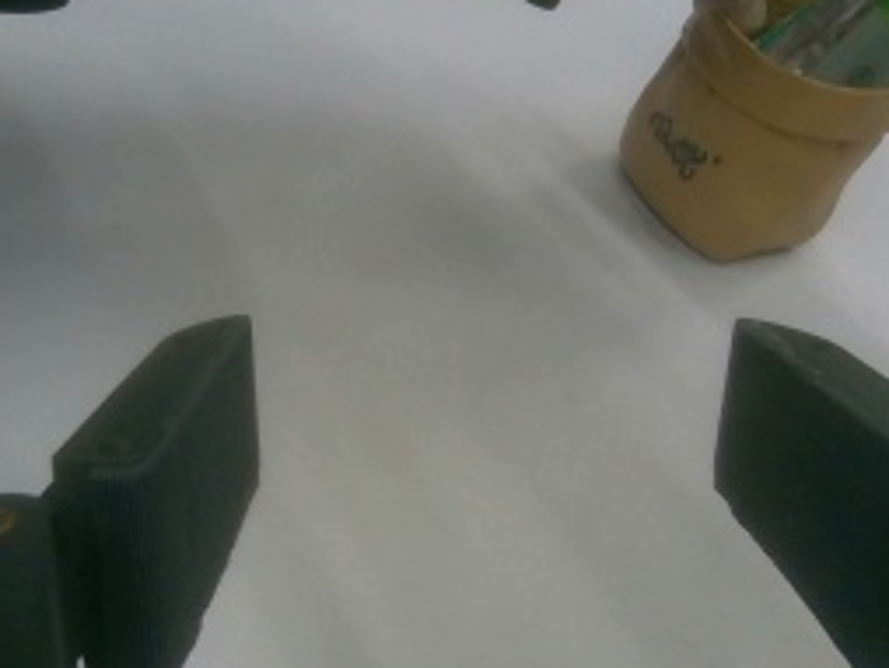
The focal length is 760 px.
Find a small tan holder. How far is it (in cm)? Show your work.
Location: (747, 138)
Edge pixels: (661, 65), (842, 185)
Size in the image = sqrt((842 - 661)^2 + (185 - 65)^2) = 217 px
Physical size ≈ 7.6 cm
Distance from the camera = focal length * physical size / size in the image = 760 * 7.6 / 217 = 26.6 cm
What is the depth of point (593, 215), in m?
0.295
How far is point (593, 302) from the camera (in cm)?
26.1
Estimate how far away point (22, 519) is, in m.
0.065
